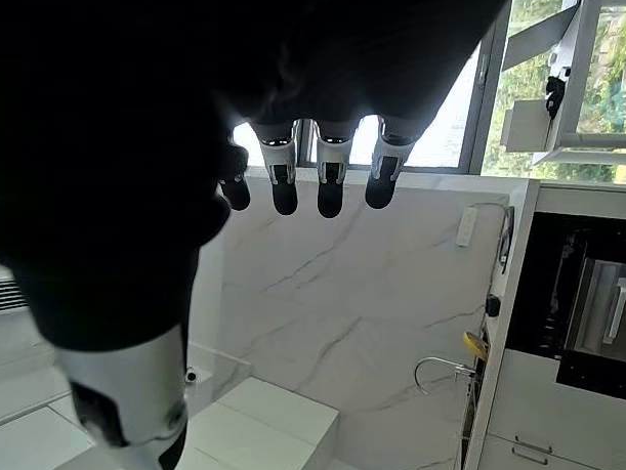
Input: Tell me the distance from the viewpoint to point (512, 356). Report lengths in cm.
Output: 127.3 cm from the camera.
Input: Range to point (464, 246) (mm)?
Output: About 1789 mm.
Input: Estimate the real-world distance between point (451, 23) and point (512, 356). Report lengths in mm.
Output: ~1523 mm
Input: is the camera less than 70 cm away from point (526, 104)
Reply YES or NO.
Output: NO
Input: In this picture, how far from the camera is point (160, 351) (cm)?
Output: Roughly 6.0 cm from the viewpoint.
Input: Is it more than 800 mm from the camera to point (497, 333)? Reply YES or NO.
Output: YES
